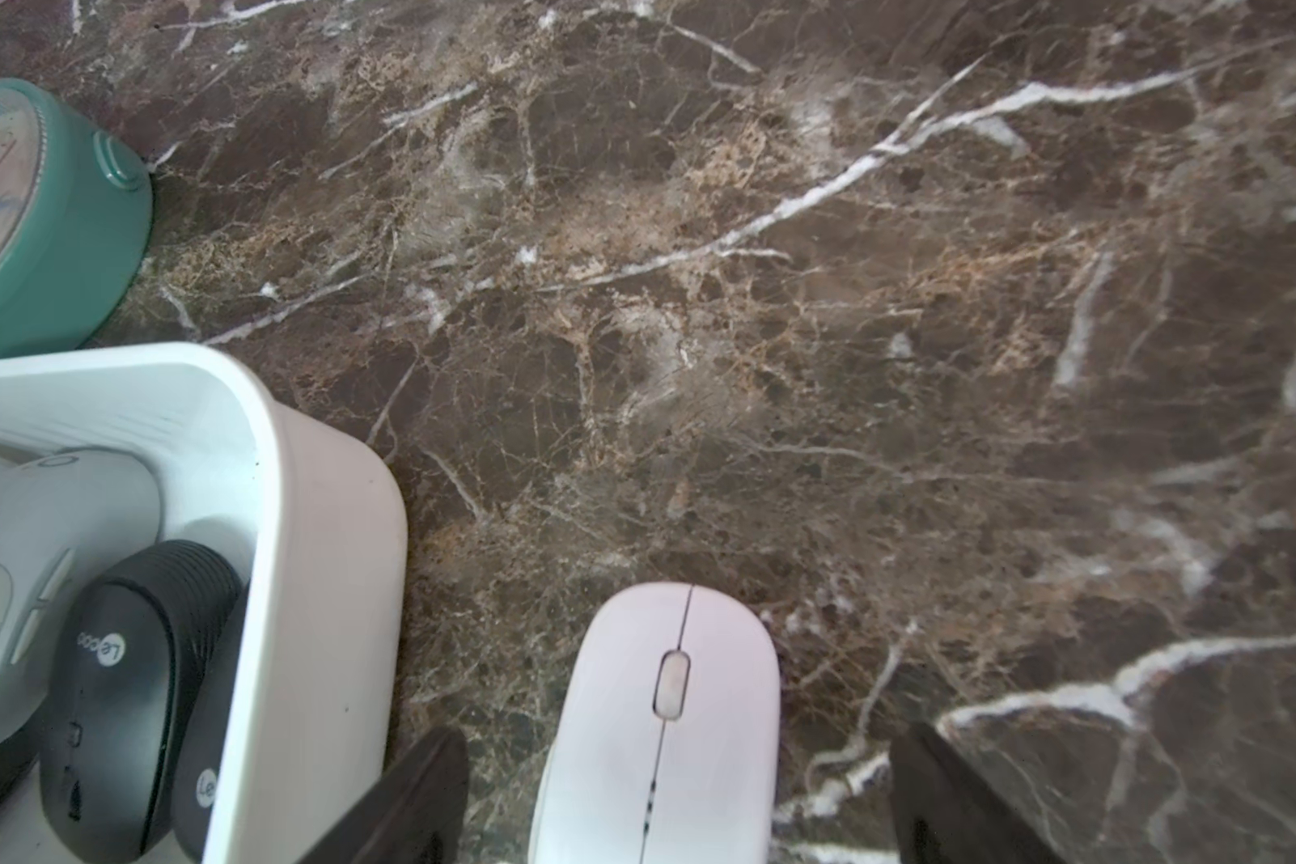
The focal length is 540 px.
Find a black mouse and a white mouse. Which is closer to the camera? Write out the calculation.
Black mouse: pixel (144, 624), depth ≈ 17.6 cm
White mouse: pixel (651, 829), depth ≈ 12.9 cm
Comparison: 12.9 < 17.6
Closer to the camera: white mouse
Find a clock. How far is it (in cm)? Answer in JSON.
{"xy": [25, 196], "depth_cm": 23.1}
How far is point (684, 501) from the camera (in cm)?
17.7
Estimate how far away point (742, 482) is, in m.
0.174
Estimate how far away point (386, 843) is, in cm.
7.2
